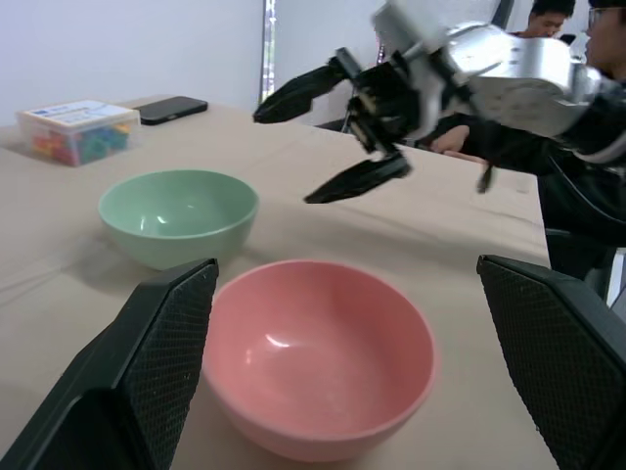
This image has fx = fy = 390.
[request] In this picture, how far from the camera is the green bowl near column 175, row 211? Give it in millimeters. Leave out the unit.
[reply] 400
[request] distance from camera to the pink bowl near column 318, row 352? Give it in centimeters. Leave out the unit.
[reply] 27.6
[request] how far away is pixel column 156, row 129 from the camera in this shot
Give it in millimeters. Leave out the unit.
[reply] 686
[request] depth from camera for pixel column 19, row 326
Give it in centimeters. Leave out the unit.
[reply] 27.9
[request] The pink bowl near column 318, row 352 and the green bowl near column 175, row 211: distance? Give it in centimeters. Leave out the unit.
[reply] 22.1
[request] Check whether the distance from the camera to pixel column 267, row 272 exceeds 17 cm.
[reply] yes
